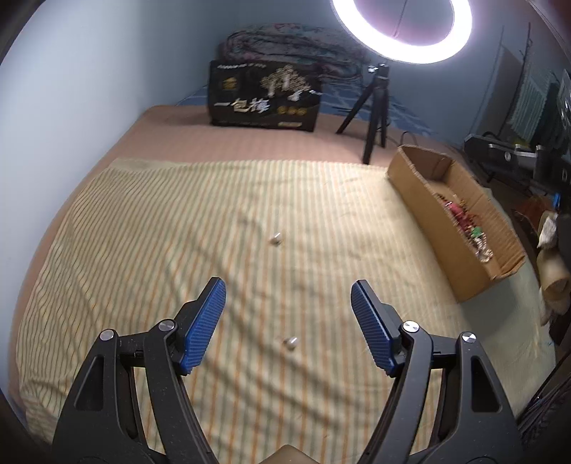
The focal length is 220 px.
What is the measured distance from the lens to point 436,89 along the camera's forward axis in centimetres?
124.7

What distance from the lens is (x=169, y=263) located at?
20.4 cm

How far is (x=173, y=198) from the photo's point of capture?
265 mm

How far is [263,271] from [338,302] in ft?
0.262

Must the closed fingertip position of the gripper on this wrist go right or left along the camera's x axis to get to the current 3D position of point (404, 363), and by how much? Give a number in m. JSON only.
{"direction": "right", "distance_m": 0.041}

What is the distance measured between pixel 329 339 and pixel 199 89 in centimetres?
95.2

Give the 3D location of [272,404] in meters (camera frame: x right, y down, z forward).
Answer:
(-0.011, 0.143, 0.132)

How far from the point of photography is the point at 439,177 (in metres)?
0.372

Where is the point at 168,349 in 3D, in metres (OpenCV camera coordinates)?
(-0.041, 0.044, 0.060)

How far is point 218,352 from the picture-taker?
15.7 centimetres

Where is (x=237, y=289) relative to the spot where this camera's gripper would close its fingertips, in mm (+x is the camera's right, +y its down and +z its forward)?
(-45, 25, 68)

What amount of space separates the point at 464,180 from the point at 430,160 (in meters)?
0.084

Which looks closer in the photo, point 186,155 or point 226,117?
point 186,155

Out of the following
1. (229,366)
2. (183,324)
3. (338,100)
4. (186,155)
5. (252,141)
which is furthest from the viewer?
(338,100)

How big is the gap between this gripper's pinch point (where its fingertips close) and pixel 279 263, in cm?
9.3

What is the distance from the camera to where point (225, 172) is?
1.026ft

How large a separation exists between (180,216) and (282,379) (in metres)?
0.210

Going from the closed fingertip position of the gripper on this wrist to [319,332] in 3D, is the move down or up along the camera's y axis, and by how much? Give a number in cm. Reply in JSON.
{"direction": "down", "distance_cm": 6.0}

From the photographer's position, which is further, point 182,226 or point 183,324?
point 182,226

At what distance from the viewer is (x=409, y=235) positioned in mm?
267

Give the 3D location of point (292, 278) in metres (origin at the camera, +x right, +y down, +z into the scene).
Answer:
(0.006, 0.053, 0.212)

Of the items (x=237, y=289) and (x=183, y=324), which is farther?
(x=237, y=289)

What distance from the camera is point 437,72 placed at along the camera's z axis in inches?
44.39

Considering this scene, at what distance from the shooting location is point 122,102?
1.132ft

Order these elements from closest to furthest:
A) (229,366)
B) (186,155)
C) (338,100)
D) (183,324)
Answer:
(183,324)
(229,366)
(186,155)
(338,100)

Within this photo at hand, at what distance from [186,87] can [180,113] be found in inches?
12.29

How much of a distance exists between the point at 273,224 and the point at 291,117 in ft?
0.913
